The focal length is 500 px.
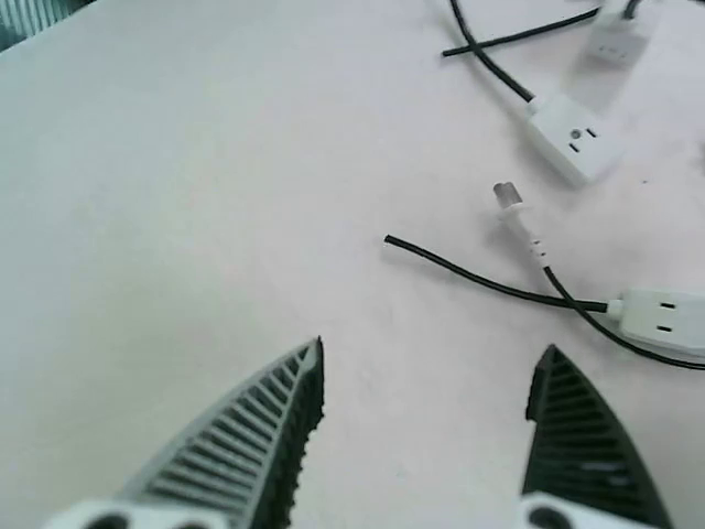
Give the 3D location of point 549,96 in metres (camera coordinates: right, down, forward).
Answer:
(0.110, -0.095, 0.282)

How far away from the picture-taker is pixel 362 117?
1.072 ft

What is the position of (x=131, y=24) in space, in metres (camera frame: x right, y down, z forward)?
(-0.170, -0.184, 0.383)

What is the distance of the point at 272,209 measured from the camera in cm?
33.1

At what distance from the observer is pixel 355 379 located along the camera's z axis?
30.1 centimetres

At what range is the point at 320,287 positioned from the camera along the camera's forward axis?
1.034 feet

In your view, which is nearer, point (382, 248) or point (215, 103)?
point (382, 248)

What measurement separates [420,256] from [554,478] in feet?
0.721

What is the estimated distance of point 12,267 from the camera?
1.211 ft

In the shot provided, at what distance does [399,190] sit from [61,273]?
250 millimetres

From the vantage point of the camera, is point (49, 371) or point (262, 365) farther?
point (49, 371)

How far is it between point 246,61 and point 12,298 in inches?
9.53

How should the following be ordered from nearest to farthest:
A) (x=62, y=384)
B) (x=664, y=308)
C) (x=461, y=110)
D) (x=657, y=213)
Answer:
(x=664, y=308) < (x=657, y=213) < (x=461, y=110) < (x=62, y=384)

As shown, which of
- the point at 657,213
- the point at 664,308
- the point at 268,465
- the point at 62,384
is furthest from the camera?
the point at 62,384

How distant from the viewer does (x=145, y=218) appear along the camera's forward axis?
35.2 centimetres

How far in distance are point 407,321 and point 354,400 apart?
2.25 inches

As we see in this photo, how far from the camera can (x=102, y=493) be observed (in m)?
0.326

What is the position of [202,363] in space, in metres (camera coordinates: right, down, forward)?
(-0.099, 0.065, 0.325)

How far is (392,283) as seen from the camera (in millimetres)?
305

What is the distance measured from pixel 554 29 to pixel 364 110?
125 millimetres

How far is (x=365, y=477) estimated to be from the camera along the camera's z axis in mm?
291

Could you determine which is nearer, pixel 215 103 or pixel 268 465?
pixel 268 465

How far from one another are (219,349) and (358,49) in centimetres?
22.0
